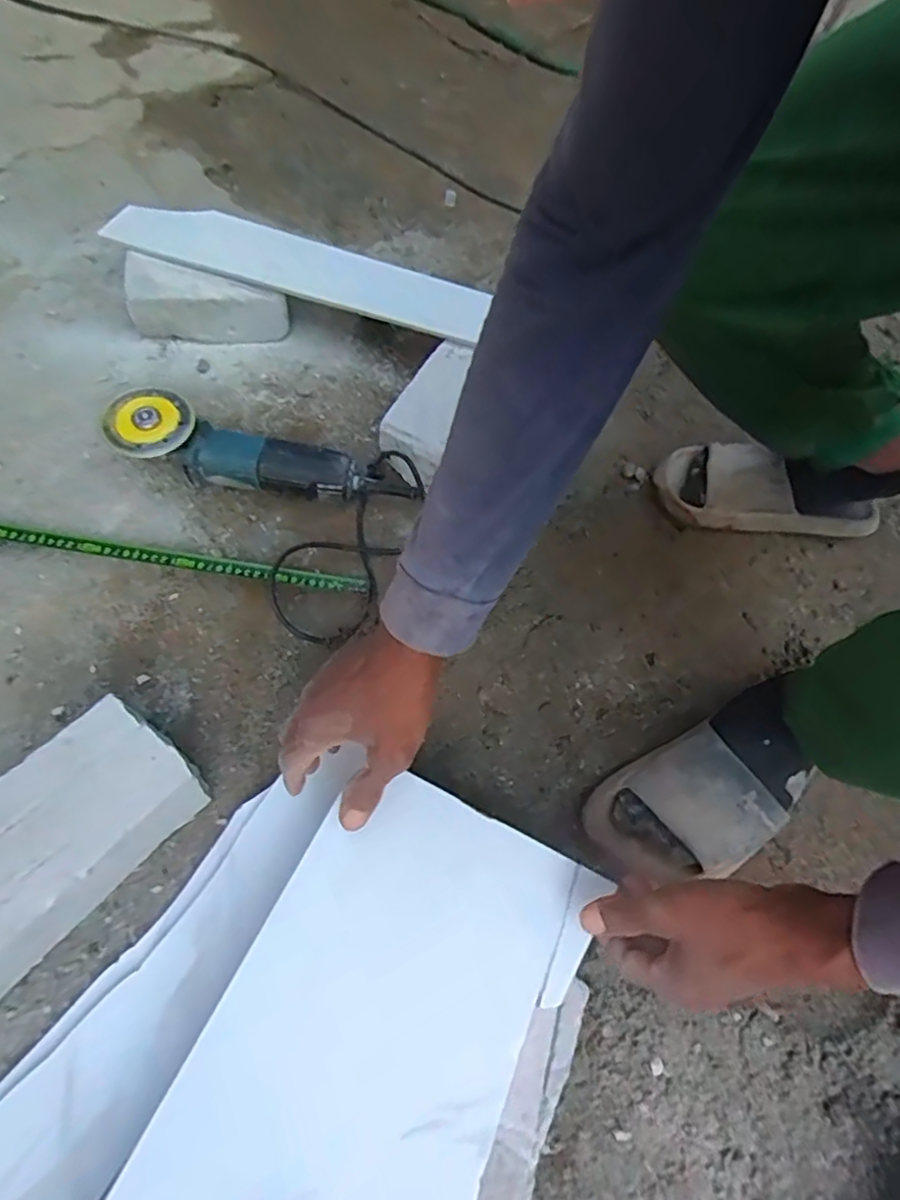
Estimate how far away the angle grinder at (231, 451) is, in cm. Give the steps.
Endpoints: (107, 408), (351, 493)
True size: about 29.8 cm
Size in the image = sqrt((351 - 107)^2 + (493 - 408)^2) = 258 px
Focal length: about 620 px
Depth = focal length * true size / size in the image = 620 * 29.8 / 258 = 71.6 cm
